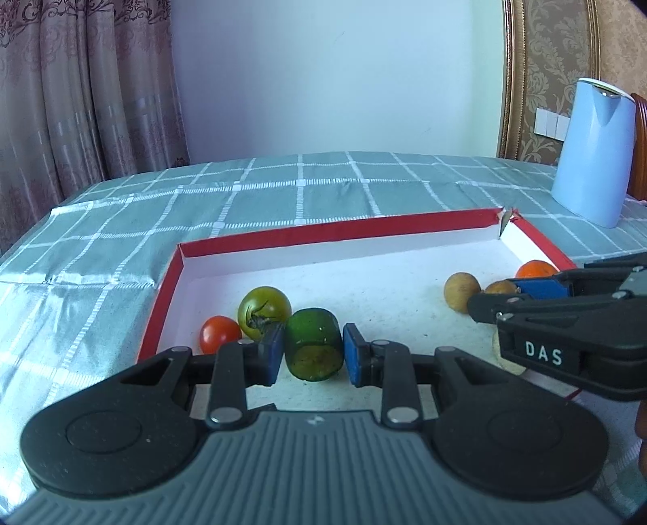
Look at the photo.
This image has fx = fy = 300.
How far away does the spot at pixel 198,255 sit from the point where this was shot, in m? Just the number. 0.239
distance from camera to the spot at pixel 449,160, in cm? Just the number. 53.6
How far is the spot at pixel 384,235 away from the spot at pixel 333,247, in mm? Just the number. 47
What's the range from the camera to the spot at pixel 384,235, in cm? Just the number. 26.0
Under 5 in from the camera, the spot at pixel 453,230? Nope
